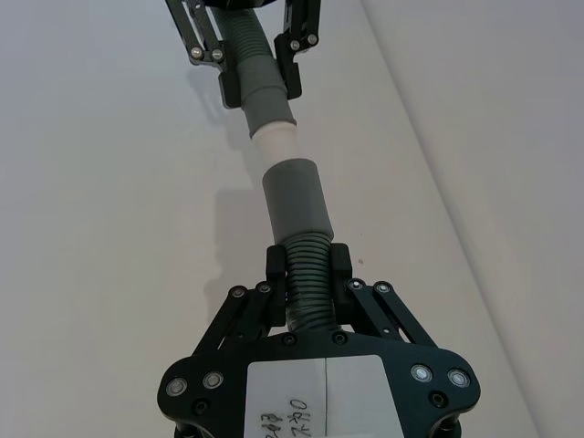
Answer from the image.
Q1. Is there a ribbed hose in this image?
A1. Yes

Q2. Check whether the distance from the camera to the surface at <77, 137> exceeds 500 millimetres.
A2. No

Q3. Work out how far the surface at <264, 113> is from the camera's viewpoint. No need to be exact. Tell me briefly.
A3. 186 millimetres, roughly.

